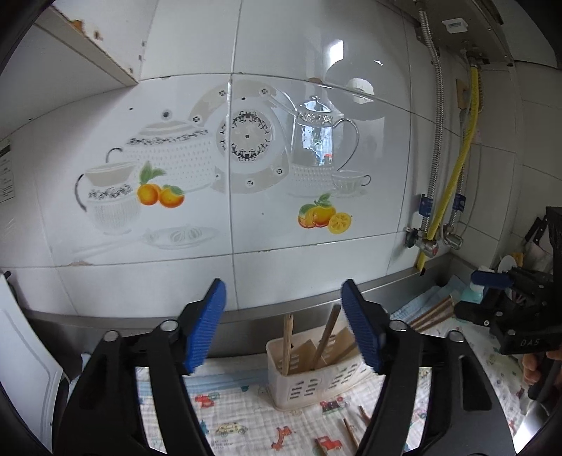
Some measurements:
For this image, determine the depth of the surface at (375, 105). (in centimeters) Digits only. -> 30
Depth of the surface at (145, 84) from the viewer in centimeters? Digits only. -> 18
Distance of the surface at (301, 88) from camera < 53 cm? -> yes
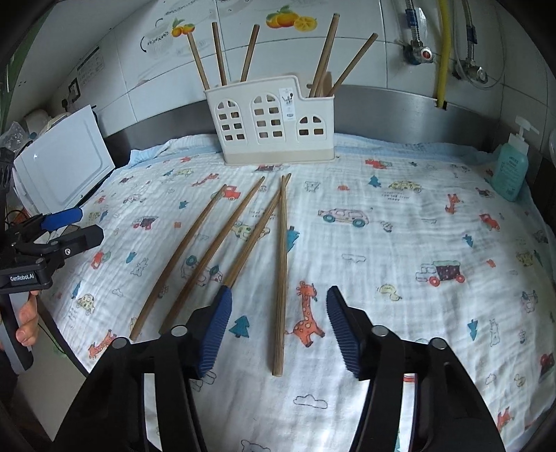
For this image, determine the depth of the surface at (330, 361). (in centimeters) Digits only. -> 13
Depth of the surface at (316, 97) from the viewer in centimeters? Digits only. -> 25
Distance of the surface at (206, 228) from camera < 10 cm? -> no
